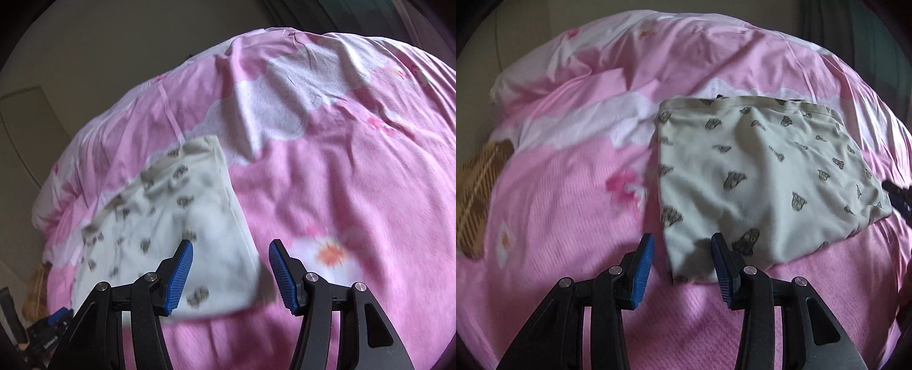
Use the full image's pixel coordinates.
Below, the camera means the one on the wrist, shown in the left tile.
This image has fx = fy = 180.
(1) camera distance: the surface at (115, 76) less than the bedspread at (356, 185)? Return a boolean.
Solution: False
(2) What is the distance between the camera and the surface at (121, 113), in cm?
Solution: 37.2cm
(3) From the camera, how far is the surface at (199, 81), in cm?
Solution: 28.9cm
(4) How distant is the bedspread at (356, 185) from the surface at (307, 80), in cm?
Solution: 17.6cm
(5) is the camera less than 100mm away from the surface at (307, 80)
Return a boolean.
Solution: False
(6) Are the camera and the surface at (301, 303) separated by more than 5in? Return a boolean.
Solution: False
